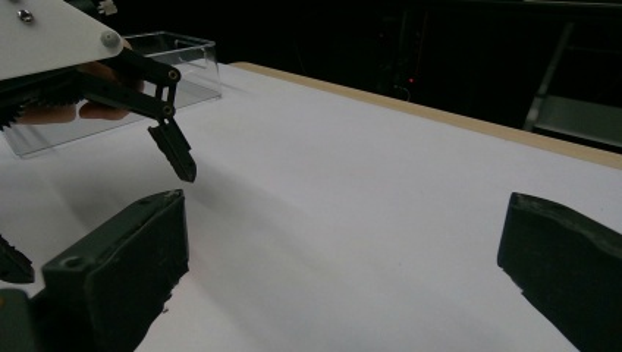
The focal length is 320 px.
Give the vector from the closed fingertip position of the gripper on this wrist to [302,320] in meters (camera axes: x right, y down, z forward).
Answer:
(-0.013, 0.073, 0.063)

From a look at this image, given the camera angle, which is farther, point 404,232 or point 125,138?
point 125,138

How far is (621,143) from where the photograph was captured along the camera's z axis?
130.4cm

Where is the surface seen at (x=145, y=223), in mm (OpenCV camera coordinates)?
(-35, 10, 67)

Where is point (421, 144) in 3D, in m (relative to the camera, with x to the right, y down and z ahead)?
(0.123, -0.035, 0.352)

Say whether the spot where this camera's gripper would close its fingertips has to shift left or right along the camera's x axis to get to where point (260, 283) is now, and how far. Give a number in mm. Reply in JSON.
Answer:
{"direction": "left", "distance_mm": 40}

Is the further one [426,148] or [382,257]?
[426,148]

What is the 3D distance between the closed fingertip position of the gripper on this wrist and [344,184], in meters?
0.177

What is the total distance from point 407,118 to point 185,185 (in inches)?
11.11

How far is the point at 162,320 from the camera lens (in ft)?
0.576

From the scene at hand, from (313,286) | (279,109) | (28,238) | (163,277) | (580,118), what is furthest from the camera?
(580,118)

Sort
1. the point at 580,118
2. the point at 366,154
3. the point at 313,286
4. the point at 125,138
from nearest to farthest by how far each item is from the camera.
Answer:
1. the point at 313,286
2. the point at 366,154
3. the point at 125,138
4. the point at 580,118

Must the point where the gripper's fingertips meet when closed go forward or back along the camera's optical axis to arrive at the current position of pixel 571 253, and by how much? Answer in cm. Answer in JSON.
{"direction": "back", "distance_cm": 4.1}

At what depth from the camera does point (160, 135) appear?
7.93 inches

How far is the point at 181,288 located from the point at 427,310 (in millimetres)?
146

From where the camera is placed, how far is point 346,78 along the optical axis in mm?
1537

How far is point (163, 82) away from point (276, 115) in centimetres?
22.9

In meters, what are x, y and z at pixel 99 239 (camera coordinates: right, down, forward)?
(-0.041, 0.012, 0.061)

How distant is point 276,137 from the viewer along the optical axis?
0.369 meters

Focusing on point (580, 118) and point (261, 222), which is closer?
point (261, 222)

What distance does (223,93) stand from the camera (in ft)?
1.651

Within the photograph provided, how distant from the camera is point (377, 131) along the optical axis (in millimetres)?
380

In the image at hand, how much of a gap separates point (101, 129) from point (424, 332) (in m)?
0.404

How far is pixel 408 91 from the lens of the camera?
167.9 centimetres

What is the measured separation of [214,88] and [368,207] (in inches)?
12.82

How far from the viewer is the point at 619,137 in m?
1.298

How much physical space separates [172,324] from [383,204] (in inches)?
6.79
